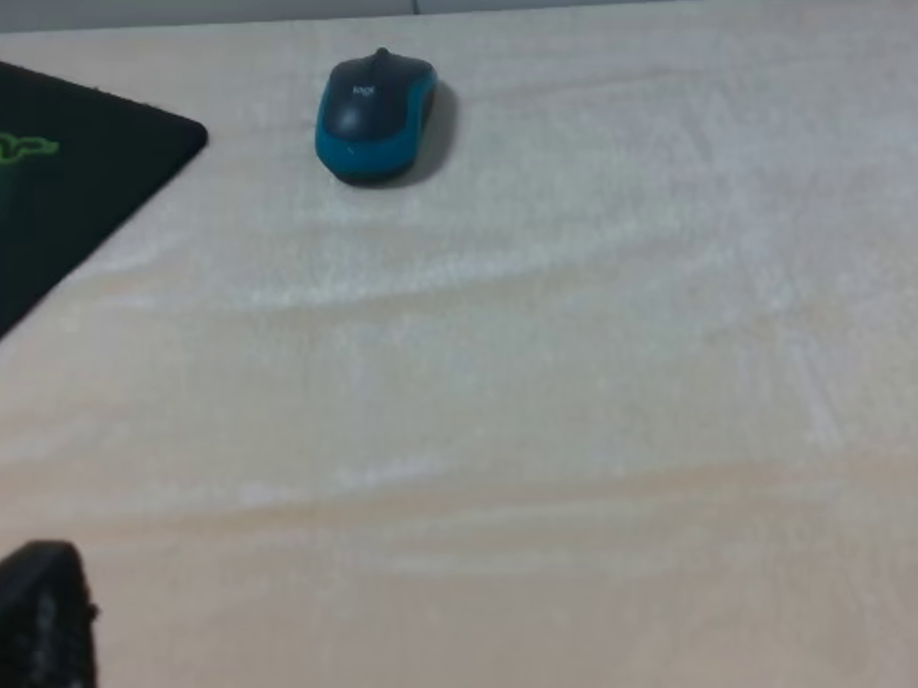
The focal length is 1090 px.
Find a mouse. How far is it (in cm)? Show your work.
Pixel: (376, 117)
Endpoints: (321, 102), (423, 132)
Apparent size = √((423 - 321)² + (132 - 102)²) = 106 px
True size ≈ 5.3 cm
Distance = focal length × true size / apparent size = 1090 × 5.3 / 106 = 54.5 cm
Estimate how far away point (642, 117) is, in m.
0.584
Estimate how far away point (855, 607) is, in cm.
38.5
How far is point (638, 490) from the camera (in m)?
0.425
